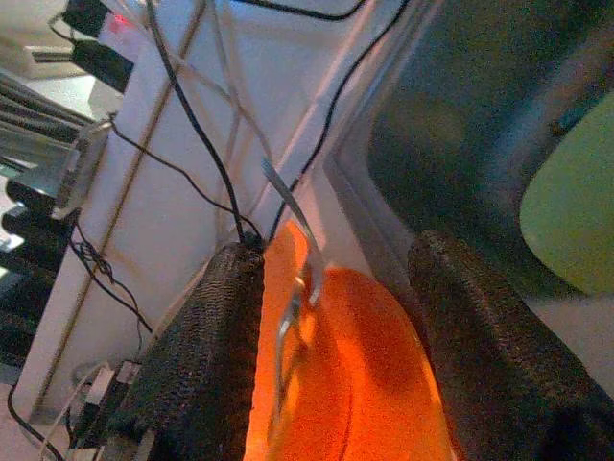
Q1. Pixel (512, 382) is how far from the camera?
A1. Estimated at 6.1 centimetres.

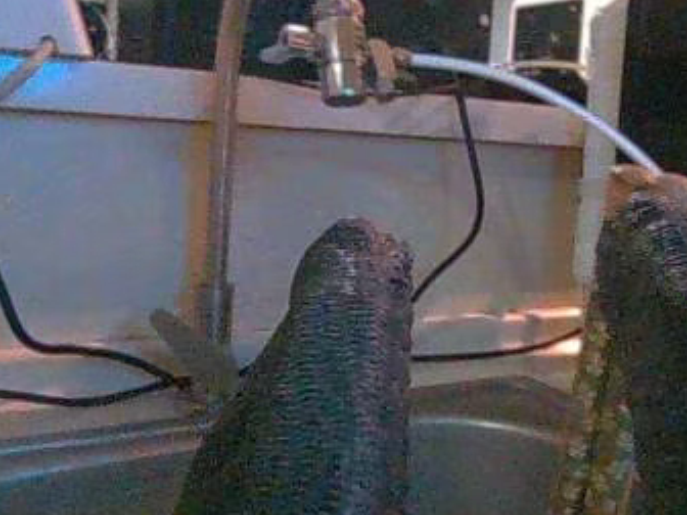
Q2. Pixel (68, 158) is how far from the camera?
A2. Estimated at 56.2 centimetres.

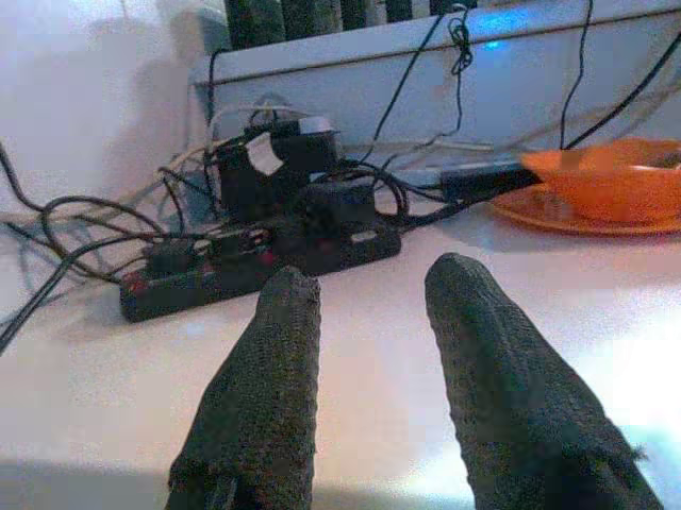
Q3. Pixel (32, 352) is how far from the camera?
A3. Estimated at 30.4 centimetres.

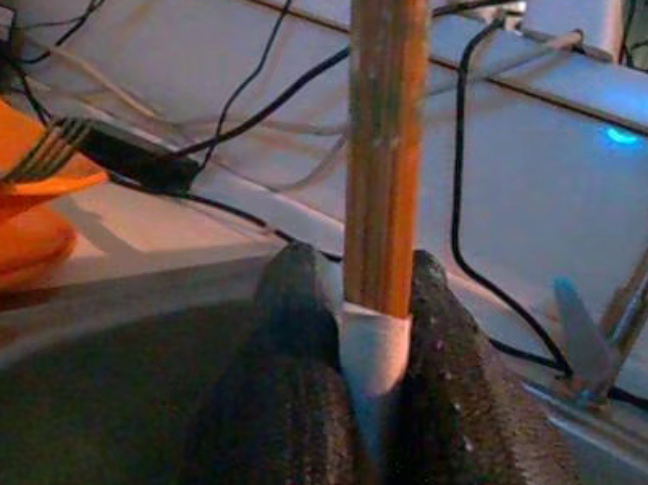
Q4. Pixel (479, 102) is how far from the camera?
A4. Estimated at 52.0 centimetres.

